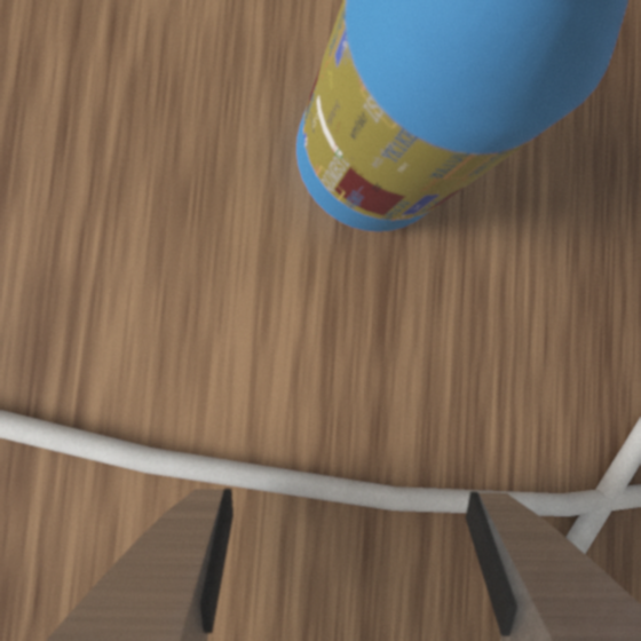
Sighting down the gripper, is the spot at pixel (335, 48) within 2 inches of that line?
Answer:
nope
Lateral shift needed to align the end effector with the spot at pixel (171, 335)? Answer in inches. Roughly is fine.
Answer:
2 inches to the left
left/right + up/down from the gripper's centerline to the bottle at (441, 96)
Answer in inches. Roughly is fine.
Answer:
1 inch to the right, then 4 inches up
From the jaws, how far left or right is the spot at pixel (627, 420)? Answer in inches. Roughly is fine.
Answer:
4 inches to the right
